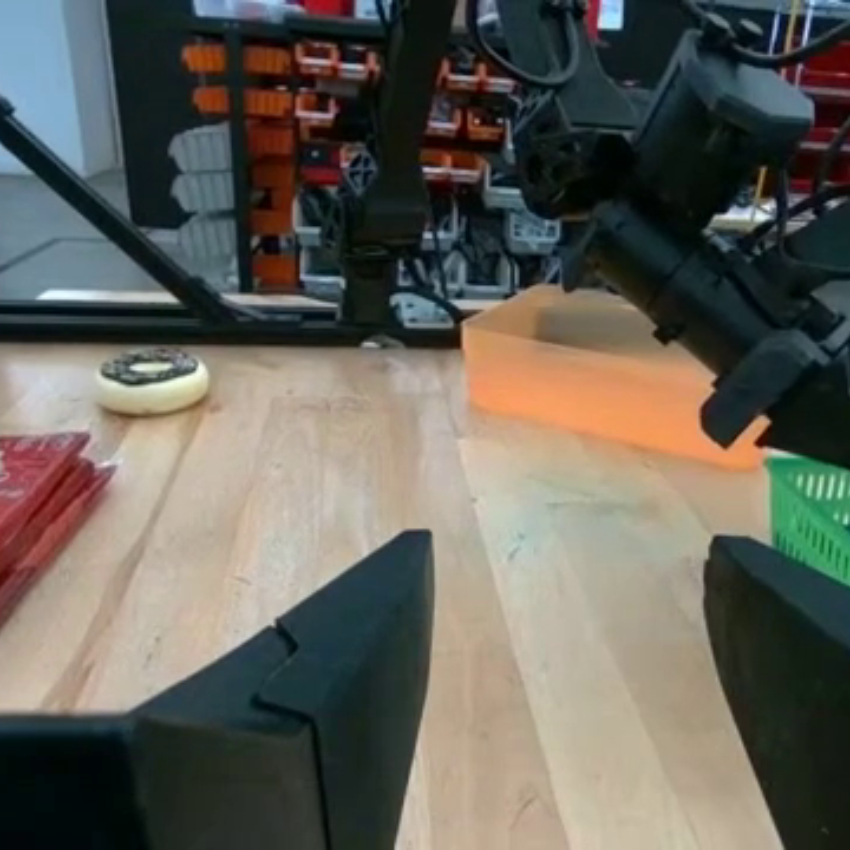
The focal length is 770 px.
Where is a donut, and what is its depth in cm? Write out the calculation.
Location: (154, 378)
Opposite edges: (97, 381), (208, 381)
Size in pixels = 208 - 97 = 111 px
Actual size ≈ 8.1 cm
Distance = focal length × actual size / size in pixels = 770 × 8.1 / 111 = 56.2 cm
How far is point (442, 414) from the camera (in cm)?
62.3
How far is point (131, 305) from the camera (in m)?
0.779
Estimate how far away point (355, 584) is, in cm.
8.6
